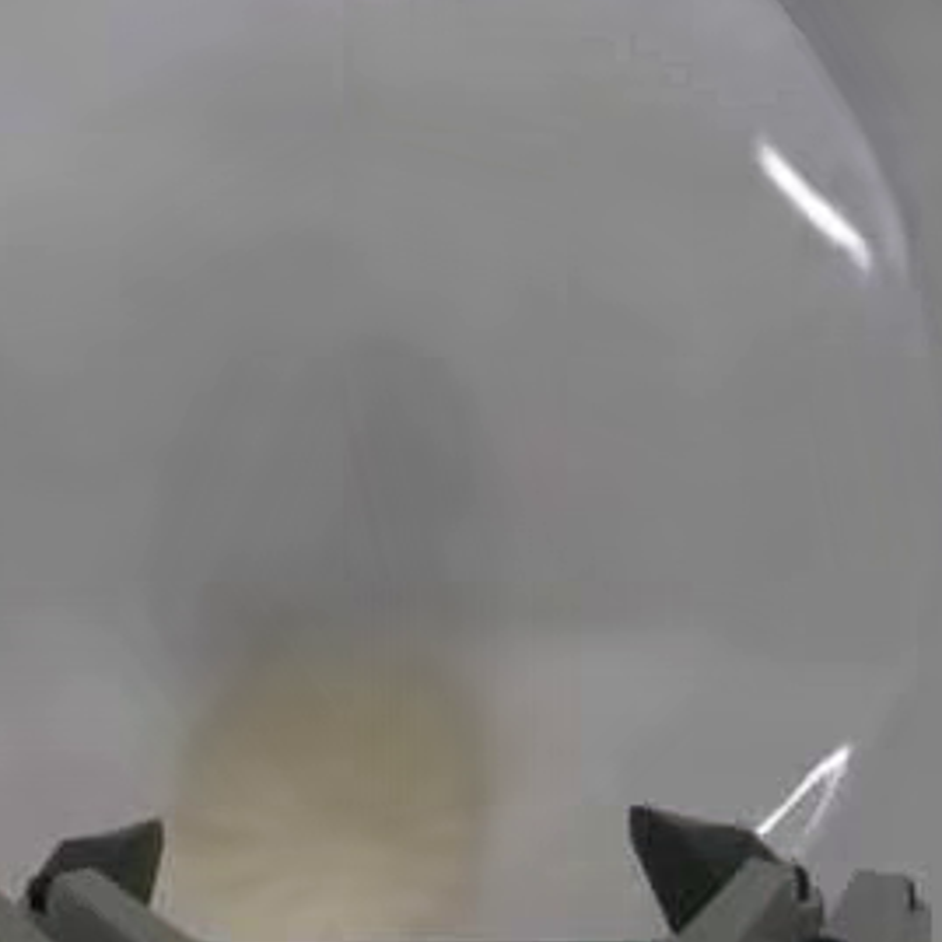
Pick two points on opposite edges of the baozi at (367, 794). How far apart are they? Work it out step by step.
Physical span ≈ 8.7 cm
Edges: (176, 794), (488, 794)
Span in the image = 488 - 176 = 312 px
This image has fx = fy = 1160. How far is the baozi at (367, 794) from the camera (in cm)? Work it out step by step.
Depth = focal length * physical span / span in the image = 1160 * 8.7 / 312 = 32.3 cm
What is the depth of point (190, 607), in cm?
30.7
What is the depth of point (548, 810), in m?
0.33
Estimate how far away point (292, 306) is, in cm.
30.8
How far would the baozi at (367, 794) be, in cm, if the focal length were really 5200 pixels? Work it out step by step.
Depth = focal length * physical span / span in the image = 5200 * 8.7 / 312 = 145.0 cm
